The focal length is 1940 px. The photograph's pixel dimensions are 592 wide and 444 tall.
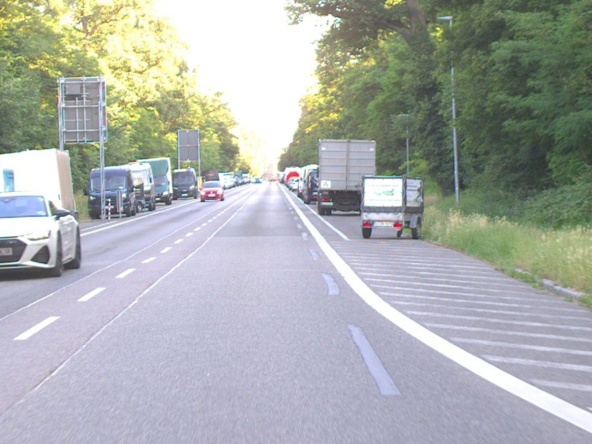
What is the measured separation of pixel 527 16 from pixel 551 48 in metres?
1.22

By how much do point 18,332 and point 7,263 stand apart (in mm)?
12568

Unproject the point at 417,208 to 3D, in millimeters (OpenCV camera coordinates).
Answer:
(3126, -328, 49959)

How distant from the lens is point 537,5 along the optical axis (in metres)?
64.9

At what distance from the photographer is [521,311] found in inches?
893

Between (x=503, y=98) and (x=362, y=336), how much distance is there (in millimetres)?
48405

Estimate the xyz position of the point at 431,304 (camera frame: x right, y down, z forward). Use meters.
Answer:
(1.68, 1.01, 23.98)

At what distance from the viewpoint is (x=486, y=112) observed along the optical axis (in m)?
77.0

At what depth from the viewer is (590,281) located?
26.9 m

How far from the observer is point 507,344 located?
1816 centimetres

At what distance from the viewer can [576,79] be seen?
58392mm

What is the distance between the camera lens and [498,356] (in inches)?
663

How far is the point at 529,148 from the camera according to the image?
242 ft

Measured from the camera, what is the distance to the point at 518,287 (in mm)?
27886

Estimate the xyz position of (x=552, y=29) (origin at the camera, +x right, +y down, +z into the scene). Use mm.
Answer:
(7813, -5829, 59337)
